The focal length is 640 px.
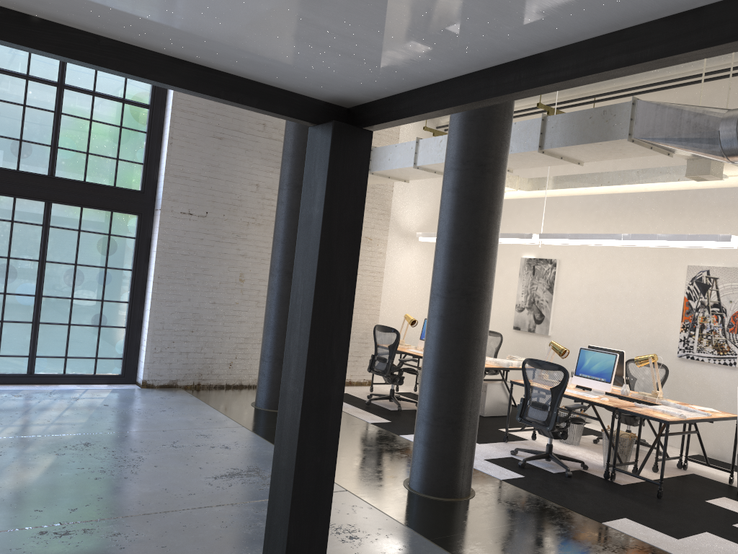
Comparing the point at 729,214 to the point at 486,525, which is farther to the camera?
the point at 729,214

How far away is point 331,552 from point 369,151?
278cm

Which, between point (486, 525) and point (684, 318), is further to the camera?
point (684, 318)

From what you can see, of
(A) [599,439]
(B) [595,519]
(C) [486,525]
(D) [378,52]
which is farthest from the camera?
(A) [599,439]

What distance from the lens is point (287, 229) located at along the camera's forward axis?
25.3 feet

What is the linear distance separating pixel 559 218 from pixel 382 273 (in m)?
2.89

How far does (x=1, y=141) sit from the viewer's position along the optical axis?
7371 mm

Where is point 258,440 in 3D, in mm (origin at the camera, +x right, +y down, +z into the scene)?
(-1094, 1517, 6319)

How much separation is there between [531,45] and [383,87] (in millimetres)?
564

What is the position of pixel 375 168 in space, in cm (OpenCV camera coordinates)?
(7, -143, 774)

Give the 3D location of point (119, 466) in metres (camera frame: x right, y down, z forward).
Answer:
(-1.99, 1.43, 5.10)

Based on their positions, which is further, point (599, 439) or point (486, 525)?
point (599, 439)

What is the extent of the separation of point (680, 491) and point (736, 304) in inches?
106

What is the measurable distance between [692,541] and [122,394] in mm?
6124

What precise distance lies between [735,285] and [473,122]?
4537mm

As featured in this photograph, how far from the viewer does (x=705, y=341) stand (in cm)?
790

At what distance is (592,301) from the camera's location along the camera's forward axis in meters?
9.33

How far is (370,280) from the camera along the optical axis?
10.1 m

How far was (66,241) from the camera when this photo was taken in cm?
784

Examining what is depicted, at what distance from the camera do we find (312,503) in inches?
82.9

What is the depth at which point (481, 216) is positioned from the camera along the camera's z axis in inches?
203

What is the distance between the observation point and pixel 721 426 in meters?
7.71

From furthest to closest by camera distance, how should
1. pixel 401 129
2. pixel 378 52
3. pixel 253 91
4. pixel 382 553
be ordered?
1. pixel 401 129
2. pixel 382 553
3. pixel 253 91
4. pixel 378 52
